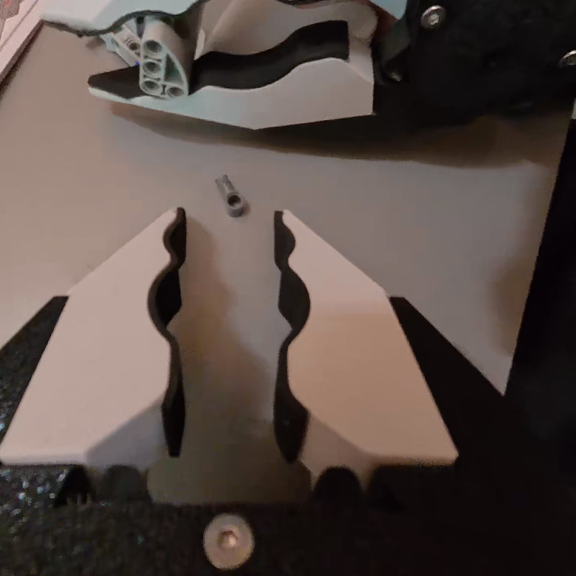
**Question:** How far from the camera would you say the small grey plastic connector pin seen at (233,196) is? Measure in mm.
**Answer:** About 152 mm from the camera.

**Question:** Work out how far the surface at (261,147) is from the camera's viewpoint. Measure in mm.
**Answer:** 162 mm, roughly.

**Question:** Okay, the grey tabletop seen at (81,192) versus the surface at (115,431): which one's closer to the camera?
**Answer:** It's the surface at (115,431).

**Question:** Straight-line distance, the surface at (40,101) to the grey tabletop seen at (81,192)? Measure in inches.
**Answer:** Straight line: 2 in.

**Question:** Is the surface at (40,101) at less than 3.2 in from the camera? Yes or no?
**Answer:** no

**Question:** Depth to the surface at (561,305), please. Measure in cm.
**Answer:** Estimated at 17 cm.

